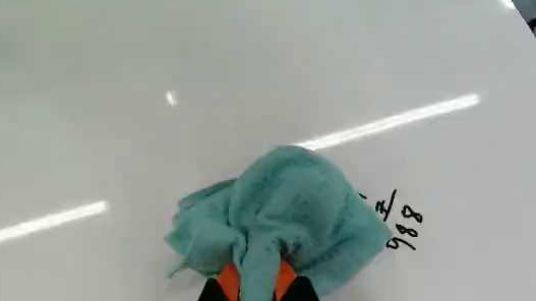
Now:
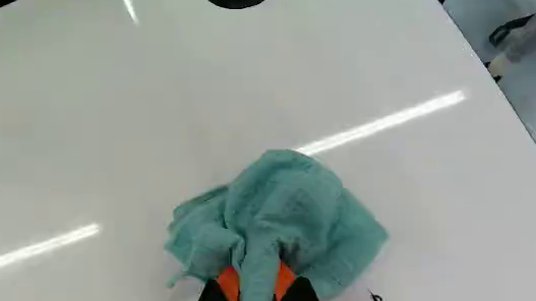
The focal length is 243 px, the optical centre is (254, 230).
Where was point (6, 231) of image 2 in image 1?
[67, 139]
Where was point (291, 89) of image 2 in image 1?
[347, 24]
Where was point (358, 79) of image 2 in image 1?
[411, 20]
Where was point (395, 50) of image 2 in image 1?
out of view
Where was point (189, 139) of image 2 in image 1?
[247, 64]
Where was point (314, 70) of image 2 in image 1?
[369, 8]
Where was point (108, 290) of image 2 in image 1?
[166, 197]
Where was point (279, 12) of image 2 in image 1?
out of view
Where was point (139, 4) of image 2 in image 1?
out of view
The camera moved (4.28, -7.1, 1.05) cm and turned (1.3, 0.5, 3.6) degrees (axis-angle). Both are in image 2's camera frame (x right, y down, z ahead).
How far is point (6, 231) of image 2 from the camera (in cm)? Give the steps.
Match in image 1: (67, 139)
Lens distortion: small
Corrected for the turn = (67, 139) rotated by (-1.3, -0.5, -3.6) degrees = (60, 157)
Shift in y = 157 − 231 = -74 px
Pixels from centre = 157 − 230 = -73 px
Depth = (focal length × move down − pixels from centre × move ahead) / shift = (243 × (-7.1) − (-73) × 1.05) / (-74) = (-1725.3 − (-76.65)) / (-74) = -1648.65 / (-74) = 22.3 cm
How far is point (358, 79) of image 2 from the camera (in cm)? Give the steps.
Match in image 1: (411, 20)
Lens distortion: too large to triangulate
Depth by eye ≈ 23.9 cm
